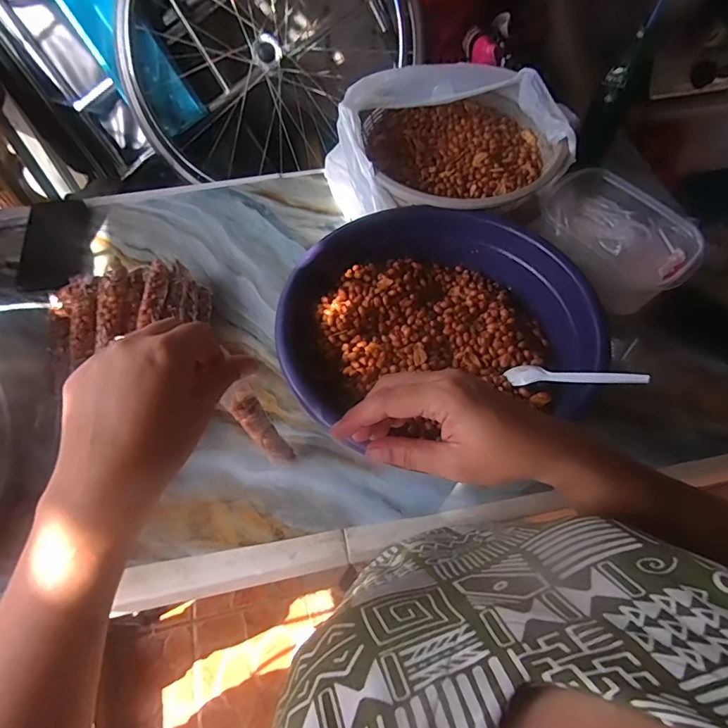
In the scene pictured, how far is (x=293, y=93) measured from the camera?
967 mm

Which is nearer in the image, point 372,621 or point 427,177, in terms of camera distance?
point 372,621

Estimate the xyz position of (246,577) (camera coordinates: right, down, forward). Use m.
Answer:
(-0.116, 0.210, 0.460)

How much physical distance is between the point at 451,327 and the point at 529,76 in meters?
0.365

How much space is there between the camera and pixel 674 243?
607 mm

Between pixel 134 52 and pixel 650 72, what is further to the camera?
pixel 650 72

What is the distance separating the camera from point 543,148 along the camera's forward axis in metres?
0.677

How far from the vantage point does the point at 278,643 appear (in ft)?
3.941

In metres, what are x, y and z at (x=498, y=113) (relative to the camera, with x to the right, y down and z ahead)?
(0.208, -0.387, 0.724)

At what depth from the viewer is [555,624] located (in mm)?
221

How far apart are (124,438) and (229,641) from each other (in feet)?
3.919

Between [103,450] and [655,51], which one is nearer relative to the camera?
[103,450]

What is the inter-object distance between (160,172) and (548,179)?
753 millimetres

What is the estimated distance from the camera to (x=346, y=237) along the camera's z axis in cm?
58.9

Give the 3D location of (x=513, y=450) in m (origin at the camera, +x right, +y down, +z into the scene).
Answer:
(0.093, 0.054, 0.291)

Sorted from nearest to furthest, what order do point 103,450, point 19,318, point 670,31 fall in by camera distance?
point 103,450, point 19,318, point 670,31

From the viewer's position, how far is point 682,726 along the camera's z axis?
0.167 meters

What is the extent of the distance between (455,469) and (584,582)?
3.58 inches

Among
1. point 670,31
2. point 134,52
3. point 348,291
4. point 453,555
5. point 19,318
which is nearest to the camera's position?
point 453,555

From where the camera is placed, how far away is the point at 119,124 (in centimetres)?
94.5

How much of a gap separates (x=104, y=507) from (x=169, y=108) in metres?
0.917

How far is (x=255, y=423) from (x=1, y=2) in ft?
3.335

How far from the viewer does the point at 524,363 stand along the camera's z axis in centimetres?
52.4
